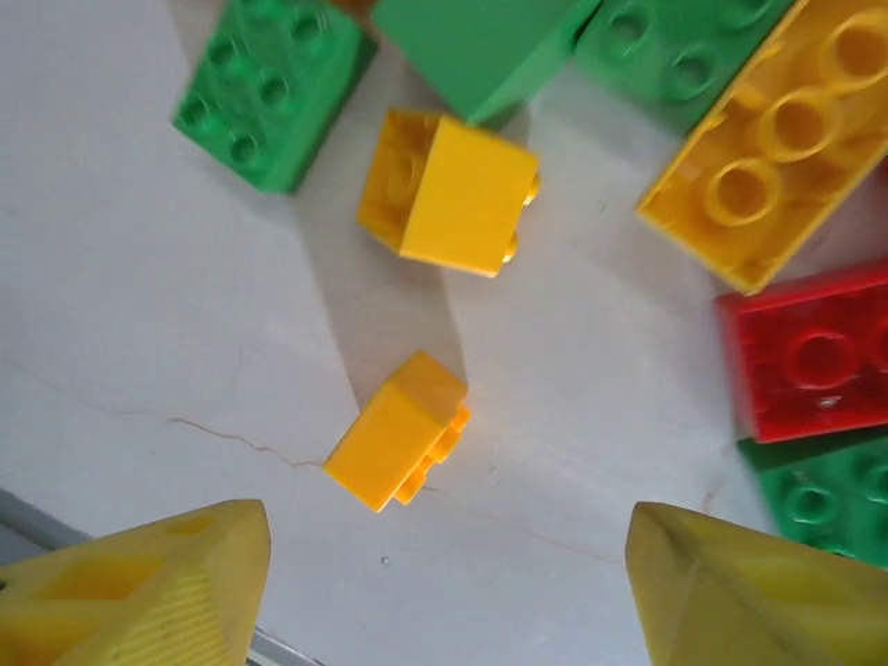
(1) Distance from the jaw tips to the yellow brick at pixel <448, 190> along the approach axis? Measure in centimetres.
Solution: About 5.4 centimetres.
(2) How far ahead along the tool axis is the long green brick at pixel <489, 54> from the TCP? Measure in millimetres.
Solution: The long green brick at pixel <489, 54> is 56 millimetres ahead.
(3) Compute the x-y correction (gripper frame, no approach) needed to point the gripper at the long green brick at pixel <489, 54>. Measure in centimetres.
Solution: Aligning the claw with the long green brick at pixel <489, 54> in the gripper's own frame takes 0.8 centimetres to the right and 7.3 centimetres up.
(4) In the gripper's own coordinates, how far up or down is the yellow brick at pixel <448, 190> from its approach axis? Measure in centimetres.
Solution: The TCP, moving up or down in the gripper's frame to center on the yellow brick at pixel <448, 190>, needs to go 4.6 centimetres up.
